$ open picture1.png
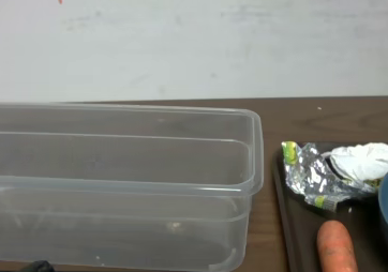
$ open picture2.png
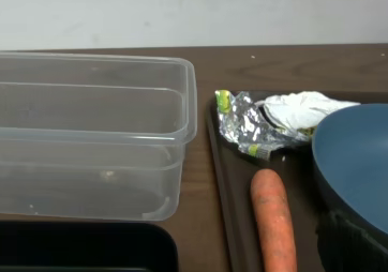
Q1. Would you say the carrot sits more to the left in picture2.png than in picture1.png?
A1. Yes

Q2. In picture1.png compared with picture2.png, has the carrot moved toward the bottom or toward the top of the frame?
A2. Toward the bottom

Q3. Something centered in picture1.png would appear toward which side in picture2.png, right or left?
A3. Left

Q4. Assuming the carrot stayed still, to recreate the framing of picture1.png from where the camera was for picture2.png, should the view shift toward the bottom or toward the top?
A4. Toward the top

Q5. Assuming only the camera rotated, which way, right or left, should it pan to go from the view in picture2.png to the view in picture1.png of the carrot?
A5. Left

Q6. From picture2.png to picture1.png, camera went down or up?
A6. Up

